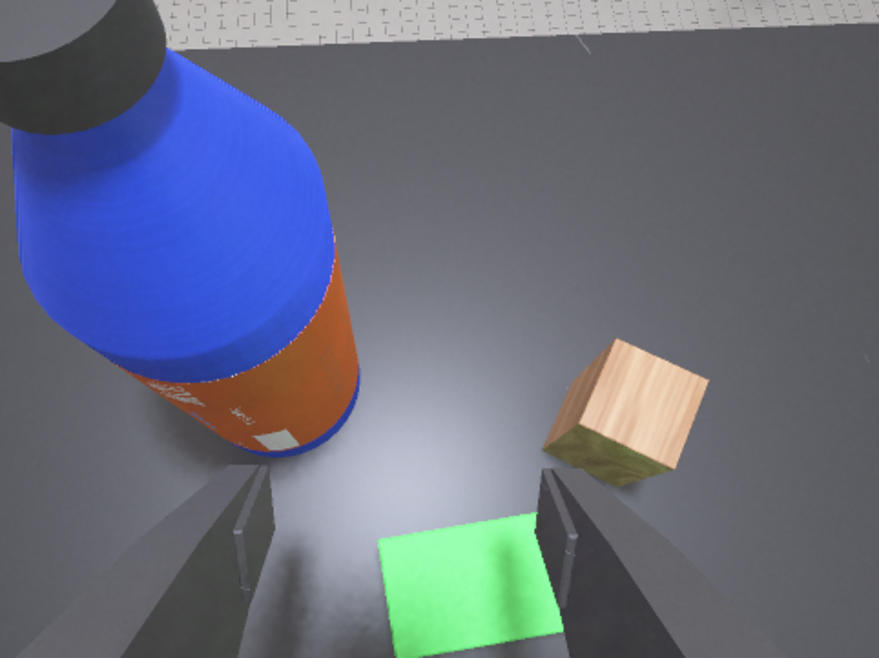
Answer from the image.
move to the block at pixel (467, 587) in tool frame ... Right: 1 inch, down: 3 inches, forward: 2 inches
horizontal and vertical end effector correction for the bottle ... Left: 2 inches, up: 3 inches
wrist-cam fingertip alignment to the point at (755, 573) ... Right: 5 inches, down: 3 inches
distance from fingertips to the block at pixel (626, 416) ... 4 inches
the point at (15, 363) L-R distance from jaws ... Left: 7 inches
jaw tips to the point at (15, 363) forward along the tool axis ... 5 inches
the point at (755, 573) distance along gripper axis ... 3 inches
